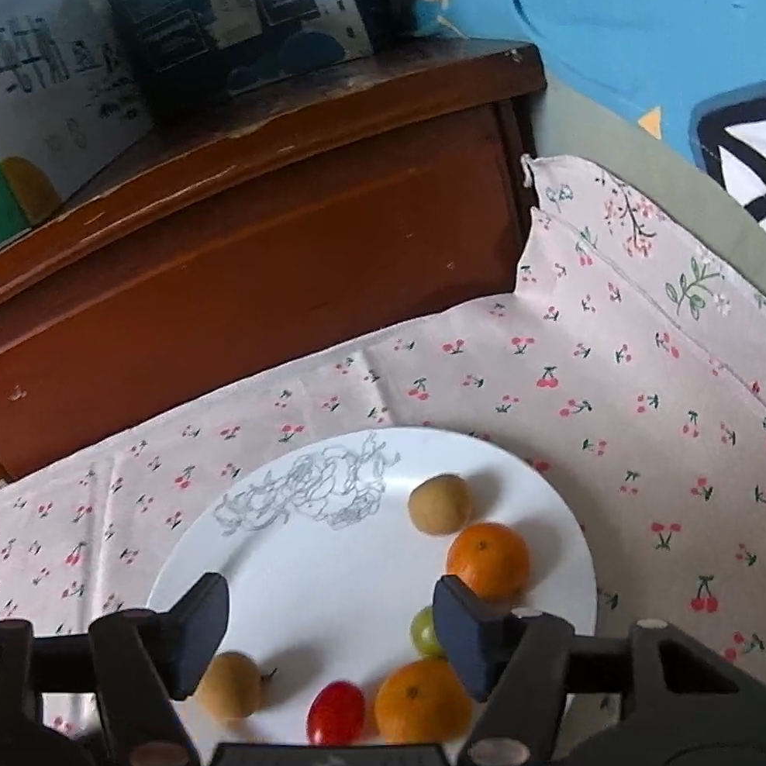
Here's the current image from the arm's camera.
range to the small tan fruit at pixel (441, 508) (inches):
10
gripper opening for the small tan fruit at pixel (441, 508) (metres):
0.03
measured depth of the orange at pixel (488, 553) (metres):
0.21
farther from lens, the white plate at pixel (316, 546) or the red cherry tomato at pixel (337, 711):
white plate
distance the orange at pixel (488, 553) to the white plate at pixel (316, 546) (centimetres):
9
